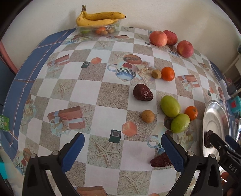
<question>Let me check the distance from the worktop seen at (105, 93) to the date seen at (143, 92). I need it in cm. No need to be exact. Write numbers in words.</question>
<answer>eight centimetres</answer>
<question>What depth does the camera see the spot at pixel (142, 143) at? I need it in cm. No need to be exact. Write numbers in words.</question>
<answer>seventeen centimetres</answer>
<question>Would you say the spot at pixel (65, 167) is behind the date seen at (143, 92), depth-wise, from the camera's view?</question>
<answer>no</answer>
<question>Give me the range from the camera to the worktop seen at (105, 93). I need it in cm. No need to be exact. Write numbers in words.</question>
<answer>twenty centimetres</answer>
